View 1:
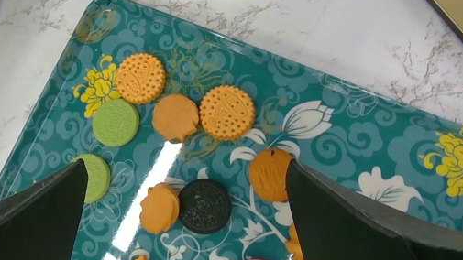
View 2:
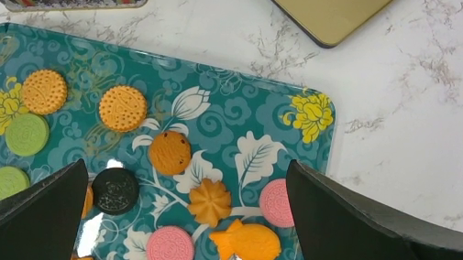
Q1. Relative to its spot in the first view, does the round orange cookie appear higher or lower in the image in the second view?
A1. lower

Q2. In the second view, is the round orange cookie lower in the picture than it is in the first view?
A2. yes

